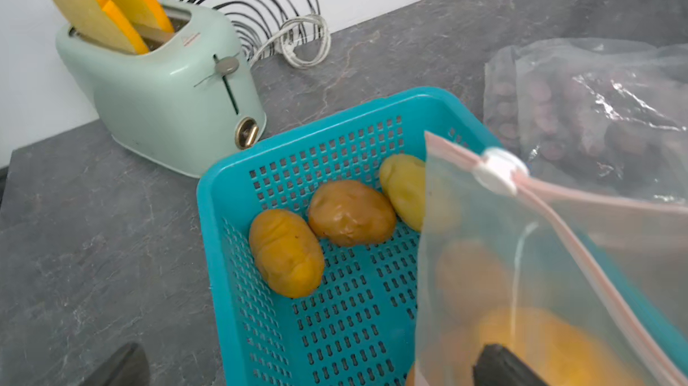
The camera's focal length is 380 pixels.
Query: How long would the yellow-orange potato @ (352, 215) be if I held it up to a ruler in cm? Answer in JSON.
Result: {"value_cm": 8.4}
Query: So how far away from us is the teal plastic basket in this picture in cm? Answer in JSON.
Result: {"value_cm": 34.4}
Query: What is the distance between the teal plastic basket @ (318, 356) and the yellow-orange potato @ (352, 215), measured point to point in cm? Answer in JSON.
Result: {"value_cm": 12.3}
